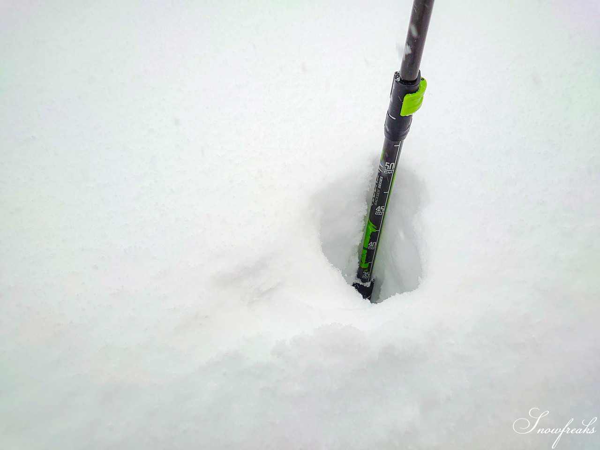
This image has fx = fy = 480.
Along the camera's viewing axis, the green clamp is 41 centimeters out.
Along the camera's viewing axis, pixel (460, 267) is 46 centimeters out.
Along the camera's viewing axis, pixel (439, 275) is 45 centimeters out.
